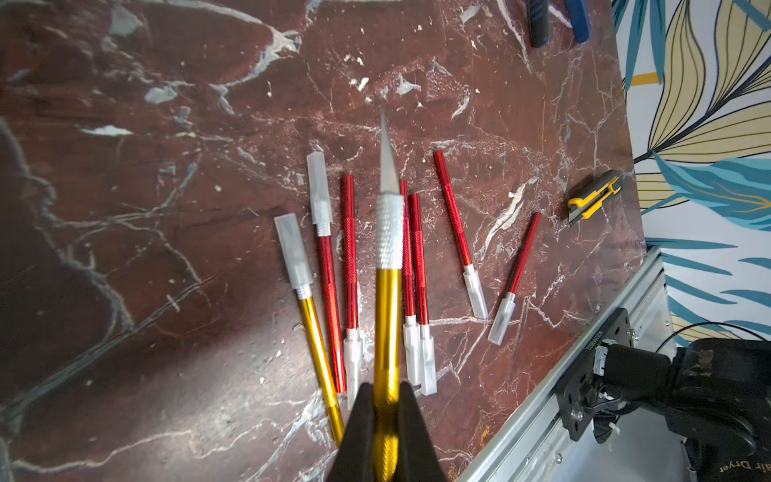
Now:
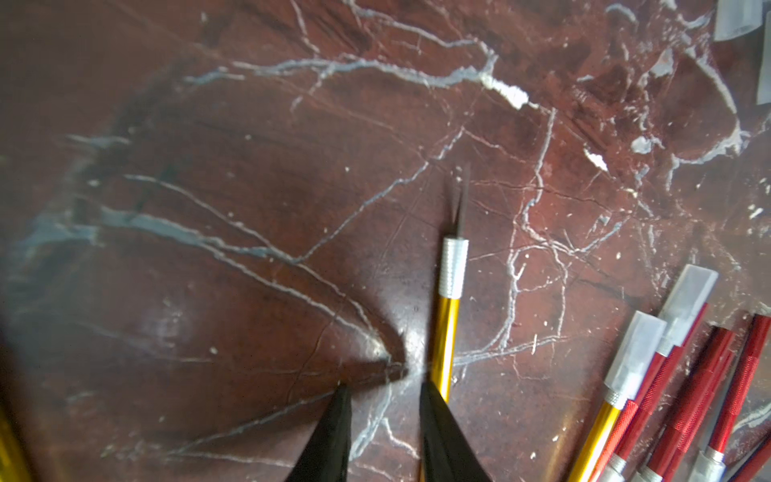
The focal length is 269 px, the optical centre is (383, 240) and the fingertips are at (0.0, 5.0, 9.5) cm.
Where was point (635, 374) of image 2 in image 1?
[299, 265]
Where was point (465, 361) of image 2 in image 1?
[86, 361]
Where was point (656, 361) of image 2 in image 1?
[324, 243]
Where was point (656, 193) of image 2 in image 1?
[220, 121]
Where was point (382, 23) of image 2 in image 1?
out of view
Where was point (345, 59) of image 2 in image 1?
out of view
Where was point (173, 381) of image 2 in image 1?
out of view
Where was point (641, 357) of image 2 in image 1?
[293, 250]
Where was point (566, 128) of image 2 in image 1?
[33, 124]
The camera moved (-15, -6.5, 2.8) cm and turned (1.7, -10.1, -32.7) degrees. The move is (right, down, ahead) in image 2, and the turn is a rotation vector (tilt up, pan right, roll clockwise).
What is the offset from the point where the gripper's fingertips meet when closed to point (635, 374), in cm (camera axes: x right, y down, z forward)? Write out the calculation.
In image 1: (299, 265)
Lens distortion: small
Without the rotation = (299, 265) rotated by (-1.7, 10.1, 32.7) degrees = (344, 237)
Parallax in x = 344 - 635 = -291 px
Pixels from centre = 344 - 383 = -39 px
Depth = (focal length * move right - pixels from centre * move ahead) / parallax = (269 * (-15) - (-39) * 2.8) / (-291) = (-4035 - (-109.2)) / (-291) = -3925.8 / (-291) = 13.5 cm
Right of the camera ≈ 12.7 cm
Down from the camera ≈ 6.3 cm
From the fingertips = (right, down, depth) - fingertips = (12.7, 6.3, 13.5) - (0.0, 5.0, 9.5) = (12.7, 1.3, 4.0) cm
Between the fingers? no
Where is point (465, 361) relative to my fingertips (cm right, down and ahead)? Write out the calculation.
In image 1: (86, 361)
Lens distortion: small
Without the rotation = (86, 361) rotated by (-1.7, 10.1, 32.7) degrees = (157, 209)
Parallax in x = 157 - 465 = -308 px
Pixels from centre = 157 - 383 = -226 px
Depth = (focal length * move right - pixels from centre * move ahead) / parallax = (269 * (-15) - (-226) * 2.8) / (-308) = (-4035 - (-632.8)) / (-308) = -3402.2 / (-308) = 11.0 cm
Right of the camera ≈ 3.4 cm
Down from the camera ≈ 4.7 cm
From the fingertips = (right, down, depth) - fingertips = (3.4, 4.7, 11.0) - (0.0, 5.0, 9.5) = (3.4, -0.3, 1.5) cm
Between the fingers? no
